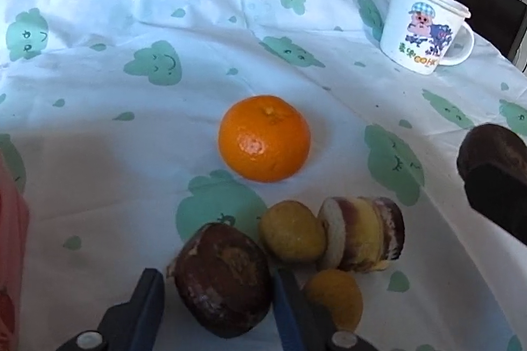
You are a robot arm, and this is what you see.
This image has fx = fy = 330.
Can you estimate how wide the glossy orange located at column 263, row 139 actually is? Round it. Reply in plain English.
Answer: Just about 0.05 m.
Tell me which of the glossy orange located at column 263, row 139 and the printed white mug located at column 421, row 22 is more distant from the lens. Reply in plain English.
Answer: The printed white mug is further away.
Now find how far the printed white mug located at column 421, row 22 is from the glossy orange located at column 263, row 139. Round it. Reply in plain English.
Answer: ~0.27 m
